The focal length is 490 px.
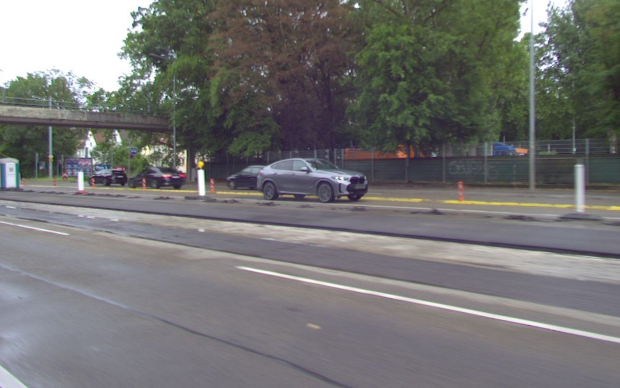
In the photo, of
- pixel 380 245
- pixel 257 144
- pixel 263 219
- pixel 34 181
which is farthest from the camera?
pixel 34 181

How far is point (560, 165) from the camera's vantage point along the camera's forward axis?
24.1 metres

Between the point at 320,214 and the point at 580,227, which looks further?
the point at 320,214

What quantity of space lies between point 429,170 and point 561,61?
179 feet

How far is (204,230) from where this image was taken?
43.6 feet

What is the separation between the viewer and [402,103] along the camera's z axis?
27.0 metres

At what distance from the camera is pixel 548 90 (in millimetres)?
77535

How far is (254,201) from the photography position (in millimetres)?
20699

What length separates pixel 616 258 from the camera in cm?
742

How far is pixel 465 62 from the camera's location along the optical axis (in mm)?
26341

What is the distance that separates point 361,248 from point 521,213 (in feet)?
22.3

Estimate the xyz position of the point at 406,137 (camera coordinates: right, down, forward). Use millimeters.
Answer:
(5208, -2968, 26364)

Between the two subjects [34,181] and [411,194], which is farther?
[34,181]

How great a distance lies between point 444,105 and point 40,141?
59780mm

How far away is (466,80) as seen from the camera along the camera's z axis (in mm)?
26746

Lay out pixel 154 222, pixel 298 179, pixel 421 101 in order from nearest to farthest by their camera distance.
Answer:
pixel 154 222
pixel 298 179
pixel 421 101

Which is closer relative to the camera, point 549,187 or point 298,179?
point 298,179

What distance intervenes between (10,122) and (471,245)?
113 feet

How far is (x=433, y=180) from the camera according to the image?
28.8 meters

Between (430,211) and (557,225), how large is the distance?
190 inches

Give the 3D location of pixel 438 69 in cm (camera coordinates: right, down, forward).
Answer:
(752, -710, 2817)

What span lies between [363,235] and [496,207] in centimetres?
758

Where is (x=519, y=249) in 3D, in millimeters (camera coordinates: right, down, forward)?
(3582, 925, 8397)
